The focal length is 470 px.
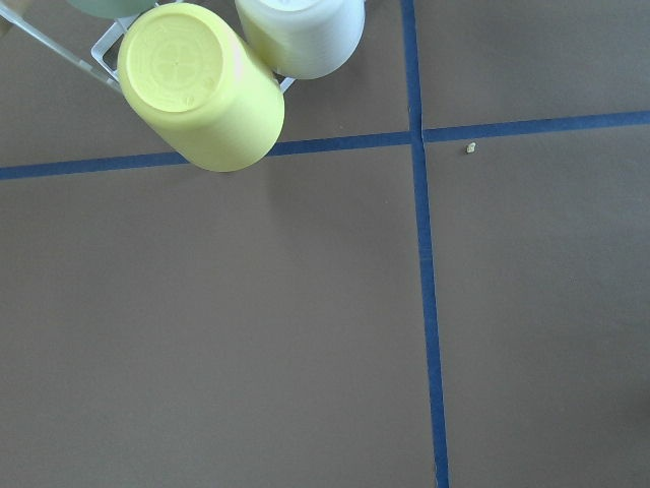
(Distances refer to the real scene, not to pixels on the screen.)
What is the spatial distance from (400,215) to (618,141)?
0.553ft

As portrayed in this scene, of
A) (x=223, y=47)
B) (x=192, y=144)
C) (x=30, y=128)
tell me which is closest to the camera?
(x=223, y=47)

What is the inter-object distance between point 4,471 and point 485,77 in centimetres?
49.1

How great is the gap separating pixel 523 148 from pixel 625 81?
0.09m

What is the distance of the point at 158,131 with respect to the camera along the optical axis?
226 mm

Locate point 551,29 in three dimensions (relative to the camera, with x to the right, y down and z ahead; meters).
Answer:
(0.169, -0.161, 0.350)

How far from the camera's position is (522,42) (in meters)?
0.35

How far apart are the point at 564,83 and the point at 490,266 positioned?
0.15 meters

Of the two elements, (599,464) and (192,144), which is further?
(599,464)

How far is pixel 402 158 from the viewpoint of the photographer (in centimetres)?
35.9

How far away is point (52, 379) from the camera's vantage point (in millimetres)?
377

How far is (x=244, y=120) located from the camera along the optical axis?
233 mm

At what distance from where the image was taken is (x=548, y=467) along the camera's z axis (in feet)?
1.16

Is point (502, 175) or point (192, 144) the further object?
point (502, 175)

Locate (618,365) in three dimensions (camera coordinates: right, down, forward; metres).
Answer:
(0.218, 0.088, 0.351)

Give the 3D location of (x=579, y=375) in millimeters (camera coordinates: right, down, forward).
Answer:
(190, 96, 353)

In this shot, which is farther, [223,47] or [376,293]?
[376,293]

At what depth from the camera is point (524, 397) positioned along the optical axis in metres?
0.35

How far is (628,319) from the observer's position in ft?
1.15

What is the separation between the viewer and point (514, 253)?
35.4cm

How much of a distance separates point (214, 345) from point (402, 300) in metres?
0.15

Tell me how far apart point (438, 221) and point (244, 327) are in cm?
17.0

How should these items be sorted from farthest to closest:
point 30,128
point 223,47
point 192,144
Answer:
point 30,128, point 192,144, point 223,47
